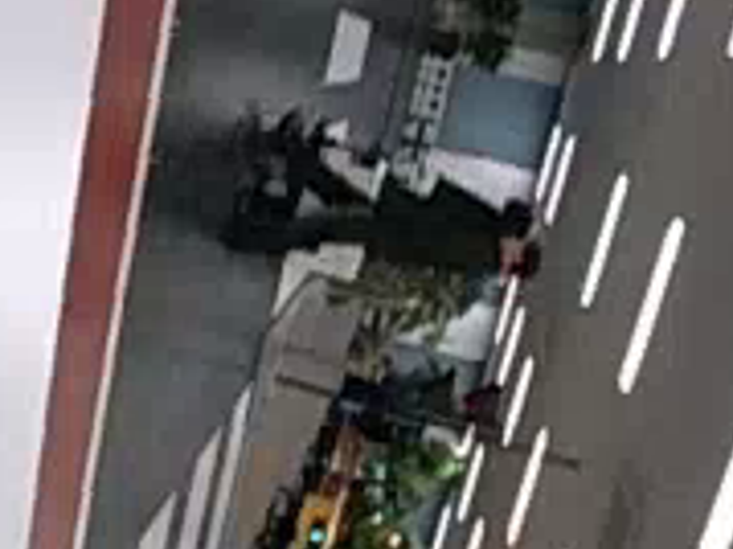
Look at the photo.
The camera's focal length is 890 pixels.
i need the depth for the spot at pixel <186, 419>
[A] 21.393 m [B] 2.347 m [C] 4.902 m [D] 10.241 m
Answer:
C
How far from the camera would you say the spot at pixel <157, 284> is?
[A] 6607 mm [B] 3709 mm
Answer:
B
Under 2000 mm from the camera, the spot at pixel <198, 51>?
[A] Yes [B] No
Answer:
B
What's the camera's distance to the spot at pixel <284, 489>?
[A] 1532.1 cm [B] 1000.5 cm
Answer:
B
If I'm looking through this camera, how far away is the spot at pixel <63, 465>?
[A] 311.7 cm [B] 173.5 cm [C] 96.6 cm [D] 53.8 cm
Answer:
A
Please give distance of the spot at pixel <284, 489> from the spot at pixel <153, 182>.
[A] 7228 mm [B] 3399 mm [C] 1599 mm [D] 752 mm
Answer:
A
